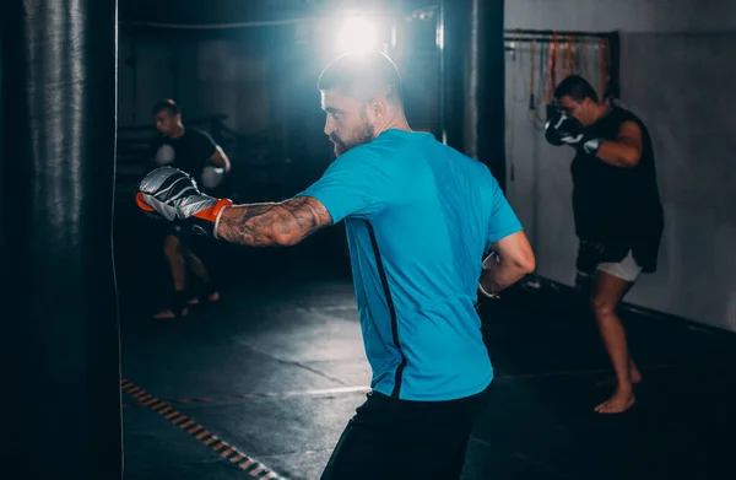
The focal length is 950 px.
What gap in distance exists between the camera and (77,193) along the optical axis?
2621 mm

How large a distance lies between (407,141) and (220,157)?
20.6ft

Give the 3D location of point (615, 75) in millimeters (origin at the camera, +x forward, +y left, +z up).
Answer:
(8617, -2253, 1498)

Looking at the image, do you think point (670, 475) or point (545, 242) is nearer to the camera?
point (670, 475)

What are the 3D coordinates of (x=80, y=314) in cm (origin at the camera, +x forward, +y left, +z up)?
(264, 80, -21)

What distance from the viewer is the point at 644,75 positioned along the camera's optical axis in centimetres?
830

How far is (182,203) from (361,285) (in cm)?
55

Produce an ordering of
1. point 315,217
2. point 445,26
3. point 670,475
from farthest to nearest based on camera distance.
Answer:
point 445,26 > point 670,475 > point 315,217

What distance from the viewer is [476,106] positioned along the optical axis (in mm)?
6465

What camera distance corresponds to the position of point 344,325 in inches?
324

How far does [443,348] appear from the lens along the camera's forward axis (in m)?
2.57

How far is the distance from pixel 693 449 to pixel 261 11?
13.6 m

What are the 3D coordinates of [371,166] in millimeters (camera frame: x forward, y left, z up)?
(2463, -8, 192)

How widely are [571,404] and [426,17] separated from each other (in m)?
5.24

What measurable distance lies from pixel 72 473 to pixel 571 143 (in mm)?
3895

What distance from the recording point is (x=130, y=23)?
1766 centimetres

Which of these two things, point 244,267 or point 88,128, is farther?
point 244,267

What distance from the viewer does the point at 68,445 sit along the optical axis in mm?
2654

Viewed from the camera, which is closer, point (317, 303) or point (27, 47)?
point (27, 47)

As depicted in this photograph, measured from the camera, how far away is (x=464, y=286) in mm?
2646

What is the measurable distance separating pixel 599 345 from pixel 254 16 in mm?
11862

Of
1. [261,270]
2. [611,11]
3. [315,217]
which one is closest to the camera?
[315,217]

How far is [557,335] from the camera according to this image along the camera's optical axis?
767cm
